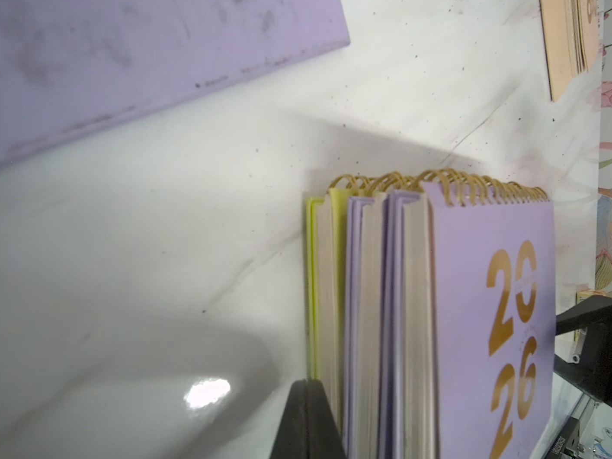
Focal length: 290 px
Could you estimate how far the yellow calendar at <313, 286> is from the camera? Use centimetres.

~10.6 cm

distance camera pixel <462, 72>
Use centimetres.

~18.2 cm

depth of pixel <442, 297>
Use centimetres.

~8.3 cm

Pixel <427, 242>: less than 3 cm from camera? Answer yes or no.

No

